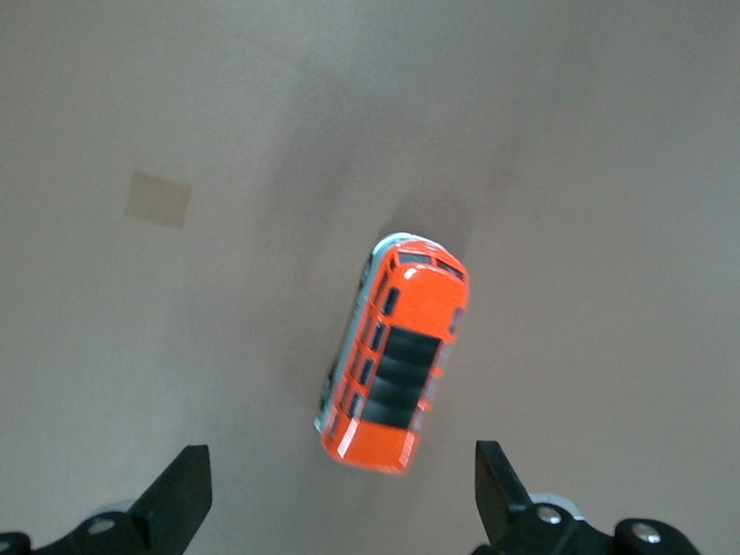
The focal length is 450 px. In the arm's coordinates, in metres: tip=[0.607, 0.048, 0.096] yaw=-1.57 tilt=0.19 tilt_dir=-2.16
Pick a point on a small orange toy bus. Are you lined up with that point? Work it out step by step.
Small orange toy bus: at (378, 390)
Where the gripper would land: (328, 355)
Gap right in the image: about 0.022 m
Gap up in the image: about -0.002 m
Image right, in the arm's axes = (cos(yaw), sin(yaw)) = (cos(-1.57), sin(-1.57)) = (0.001, -1.000)
Image up, in the arm's axes = (-sin(yaw), cos(yaw)) = (1.000, 0.001)
Move = gap right * image right + gap up * image up = 0.022 * (0.001, -1.000) + (-0.002) * (1.000, 0.001) = (-0.002, -0.022) m
Target = tip + move = (0.607, 0.048) + (-0.002, -0.022) = (0.605, 0.026) m
Length of the move = sqrt((-0.002)^2 + (-0.022)^2) = 0.022 m
Lined up (within 0.02 m)? 0.022 >= 0.02, so no
